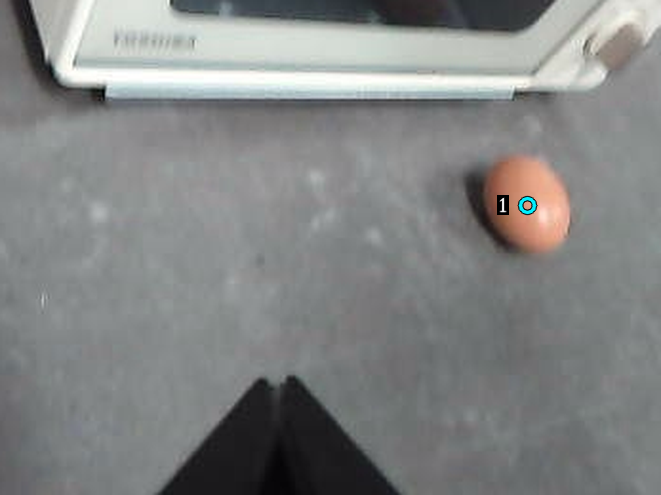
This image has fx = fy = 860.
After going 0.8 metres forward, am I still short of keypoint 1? Nope.
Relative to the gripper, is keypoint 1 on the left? Nope.
